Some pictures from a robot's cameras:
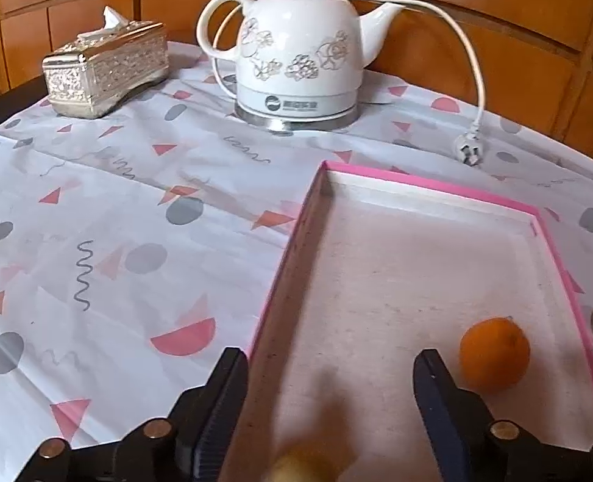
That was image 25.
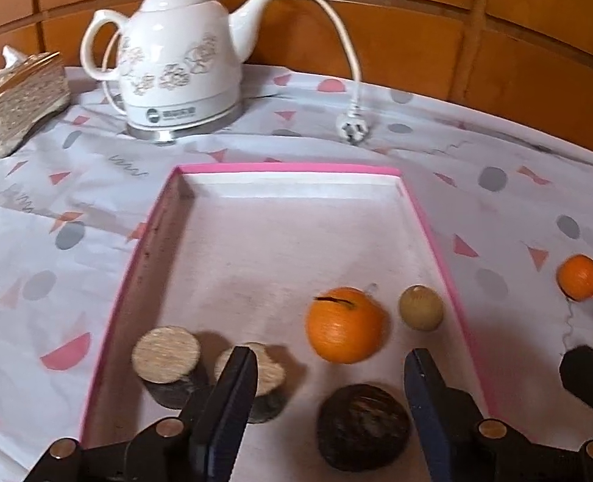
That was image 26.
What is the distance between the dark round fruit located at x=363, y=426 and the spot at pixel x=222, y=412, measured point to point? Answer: 0.084 m
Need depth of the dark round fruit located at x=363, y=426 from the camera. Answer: 0.143 m
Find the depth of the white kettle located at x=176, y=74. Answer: 0.343 m
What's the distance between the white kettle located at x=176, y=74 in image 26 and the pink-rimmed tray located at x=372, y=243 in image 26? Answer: 0.260 m
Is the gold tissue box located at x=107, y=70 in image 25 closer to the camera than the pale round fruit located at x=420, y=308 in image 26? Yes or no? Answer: no
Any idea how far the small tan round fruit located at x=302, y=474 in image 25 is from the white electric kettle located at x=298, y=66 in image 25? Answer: 0.345 m
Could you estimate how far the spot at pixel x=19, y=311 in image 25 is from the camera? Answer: 0.195 m
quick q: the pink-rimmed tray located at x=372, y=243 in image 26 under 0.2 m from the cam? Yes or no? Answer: no
